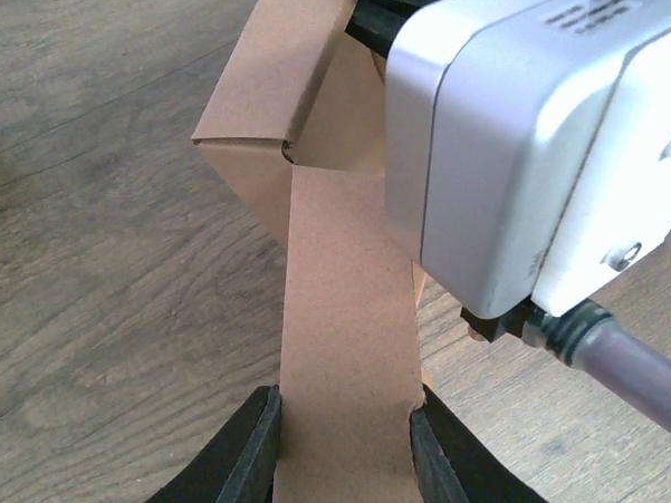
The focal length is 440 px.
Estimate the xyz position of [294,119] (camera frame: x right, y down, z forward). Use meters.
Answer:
(-0.012, -0.037, 0.124)

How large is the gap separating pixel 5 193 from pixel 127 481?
23.1 cm

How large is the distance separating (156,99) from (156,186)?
7.6 cm

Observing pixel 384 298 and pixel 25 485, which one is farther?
pixel 25 485

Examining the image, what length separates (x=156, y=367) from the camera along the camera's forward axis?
299 mm

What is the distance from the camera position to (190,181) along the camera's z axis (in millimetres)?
334

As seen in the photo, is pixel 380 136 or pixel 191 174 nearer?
pixel 380 136

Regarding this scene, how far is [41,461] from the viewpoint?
28.4cm

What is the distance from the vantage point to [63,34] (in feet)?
1.208

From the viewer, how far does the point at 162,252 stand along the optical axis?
32.0cm

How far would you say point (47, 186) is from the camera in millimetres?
333

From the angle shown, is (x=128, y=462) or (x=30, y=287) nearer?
(x=128, y=462)

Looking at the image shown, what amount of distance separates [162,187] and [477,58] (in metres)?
0.321

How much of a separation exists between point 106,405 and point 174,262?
10.5 cm

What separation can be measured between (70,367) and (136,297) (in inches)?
2.48

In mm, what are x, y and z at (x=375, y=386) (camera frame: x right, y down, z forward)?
(7, 25, 81)

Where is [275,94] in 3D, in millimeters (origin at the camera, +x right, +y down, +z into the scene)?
(-18, -47, 129)

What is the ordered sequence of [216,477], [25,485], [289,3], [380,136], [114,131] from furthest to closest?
[114,131]
[25,485]
[380,136]
[289,3]
[216,477]

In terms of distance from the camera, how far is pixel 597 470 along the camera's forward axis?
11.05 inches

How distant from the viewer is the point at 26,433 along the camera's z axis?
288 millimetres

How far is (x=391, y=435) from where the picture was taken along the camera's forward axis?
0.222 feet

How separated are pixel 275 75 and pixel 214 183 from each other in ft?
0.703

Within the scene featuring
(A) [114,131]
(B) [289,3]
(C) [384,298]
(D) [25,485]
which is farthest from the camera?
(A) [114,131]
